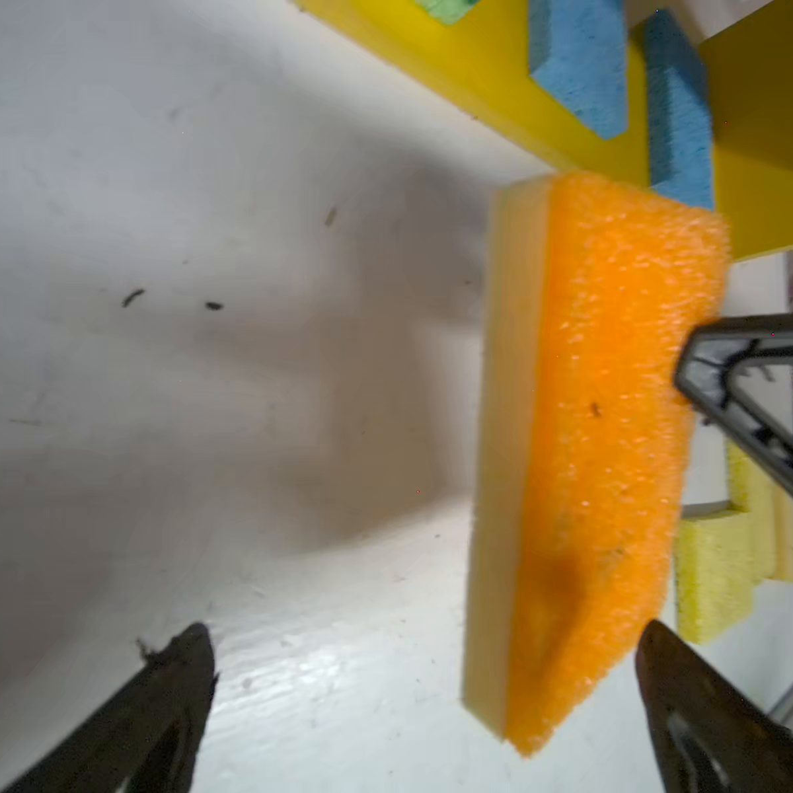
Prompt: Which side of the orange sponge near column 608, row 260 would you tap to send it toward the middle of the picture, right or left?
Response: Right

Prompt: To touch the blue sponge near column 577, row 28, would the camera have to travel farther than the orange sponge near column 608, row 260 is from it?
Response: Yes

